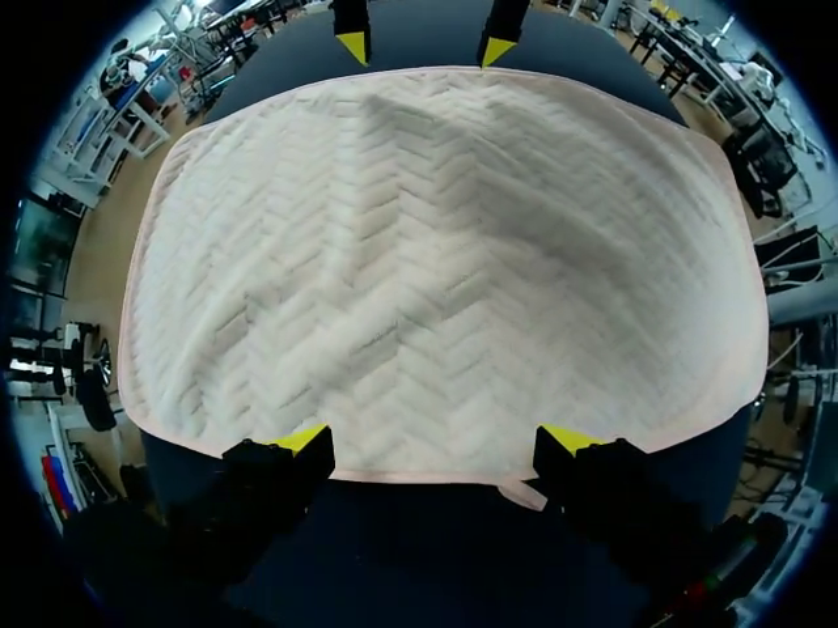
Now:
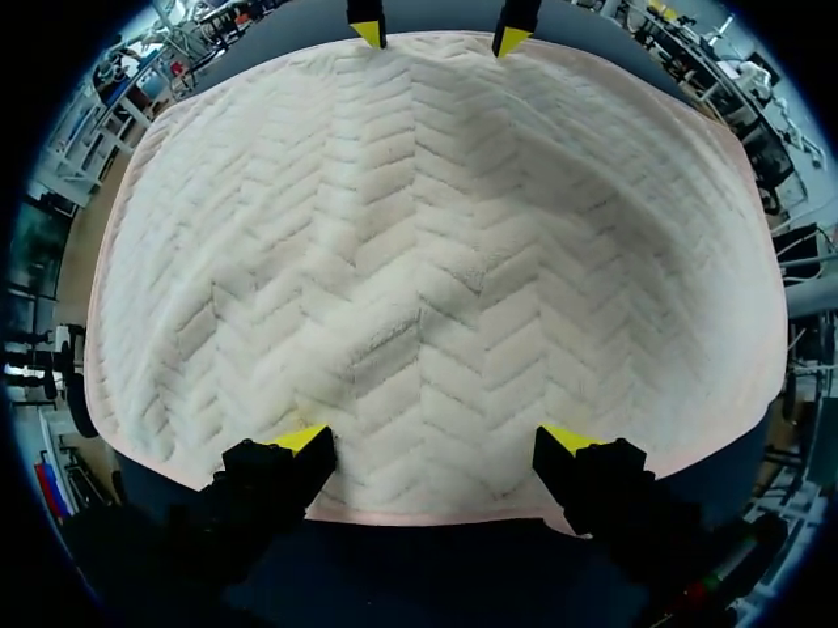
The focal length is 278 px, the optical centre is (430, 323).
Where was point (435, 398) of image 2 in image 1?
[408, 383]
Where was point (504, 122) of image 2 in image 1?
[473, 163]
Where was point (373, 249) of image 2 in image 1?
[366, 275]
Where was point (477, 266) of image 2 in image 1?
[439, 288]
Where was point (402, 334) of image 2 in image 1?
[385, 336]
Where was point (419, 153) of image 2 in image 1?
[402, 196]
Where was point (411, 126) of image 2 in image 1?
[397, 172]
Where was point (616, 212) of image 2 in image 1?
[565, 237]
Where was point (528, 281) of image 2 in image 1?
[479, 298]
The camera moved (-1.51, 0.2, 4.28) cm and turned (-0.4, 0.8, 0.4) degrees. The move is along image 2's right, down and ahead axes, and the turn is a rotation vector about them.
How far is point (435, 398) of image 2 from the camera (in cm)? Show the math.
Same point in image 1: (408, 383)
Lens distortion: small
With the camera's turn undone = (408, 383) rotated by (0.4, -0.8, -0.4) degrees = (405, 381)
Shift in x = 405 - 435 = -30 px
Pixels from centre = 405 - 430 = -25 px
Depth = (focal length × move right - pixels from centre × move ahead) / shift = (278 × (-1.51) - (-25) × 4.28) / (-30) = (-419.78 - (-107)) / (-30) = -312.78 / (-30) = 10.4 cm
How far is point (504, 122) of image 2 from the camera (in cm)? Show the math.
Same point in image 1: (473, 163)
Lens distortion: too large to triangulate
Depth ≈ 11.9 cm
